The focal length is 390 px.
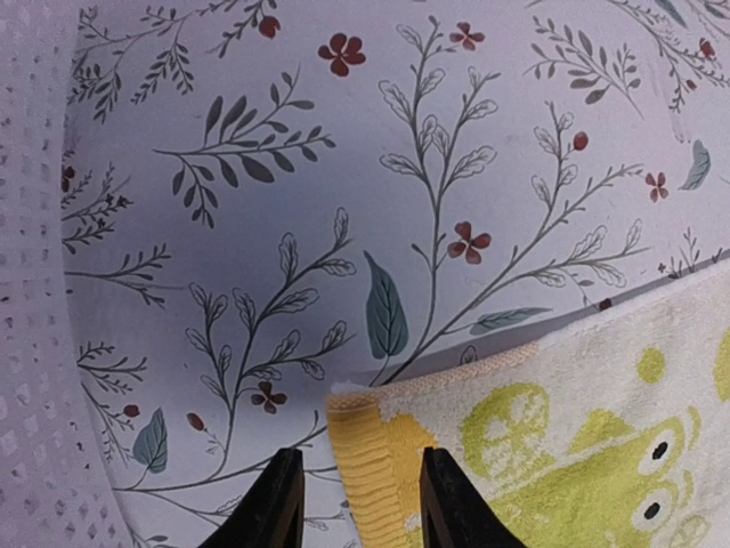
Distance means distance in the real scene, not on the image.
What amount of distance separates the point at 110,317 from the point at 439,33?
6.51 inches

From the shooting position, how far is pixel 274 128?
12.5cm

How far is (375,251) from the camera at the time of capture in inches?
4.95

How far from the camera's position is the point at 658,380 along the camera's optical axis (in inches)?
4.80

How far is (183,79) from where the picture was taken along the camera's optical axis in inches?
4.96

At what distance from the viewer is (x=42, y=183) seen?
4.97 inches

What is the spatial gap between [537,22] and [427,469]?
156 mm

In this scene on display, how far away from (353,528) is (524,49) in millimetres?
194

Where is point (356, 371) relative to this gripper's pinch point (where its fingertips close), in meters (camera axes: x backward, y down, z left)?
(-0.034, -0.017, 0.002)

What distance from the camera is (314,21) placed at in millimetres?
123

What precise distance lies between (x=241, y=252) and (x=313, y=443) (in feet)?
0.24

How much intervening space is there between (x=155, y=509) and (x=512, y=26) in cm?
25.0

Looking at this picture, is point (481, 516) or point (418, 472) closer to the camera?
point (481, 516)

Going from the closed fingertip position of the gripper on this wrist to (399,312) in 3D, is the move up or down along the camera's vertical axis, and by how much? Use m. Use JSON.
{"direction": "up", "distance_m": 0.037}

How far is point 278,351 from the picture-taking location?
0.13 m

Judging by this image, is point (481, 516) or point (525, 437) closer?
point (481, 516)

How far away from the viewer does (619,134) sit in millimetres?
119

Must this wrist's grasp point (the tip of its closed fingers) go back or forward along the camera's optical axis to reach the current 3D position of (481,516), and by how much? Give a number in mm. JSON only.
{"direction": "back", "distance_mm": 32}

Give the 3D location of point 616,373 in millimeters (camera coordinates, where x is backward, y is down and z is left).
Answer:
(-123, 40, -97)

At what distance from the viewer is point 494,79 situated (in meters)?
0.12

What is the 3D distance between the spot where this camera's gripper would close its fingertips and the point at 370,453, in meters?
0.03

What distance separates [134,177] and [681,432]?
25.4 cm

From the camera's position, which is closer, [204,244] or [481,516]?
[481,516]

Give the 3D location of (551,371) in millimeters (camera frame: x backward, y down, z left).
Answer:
(-124, 37, -68)

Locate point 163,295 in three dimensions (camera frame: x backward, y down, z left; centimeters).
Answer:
(-13.0, 1.0, 7.3)
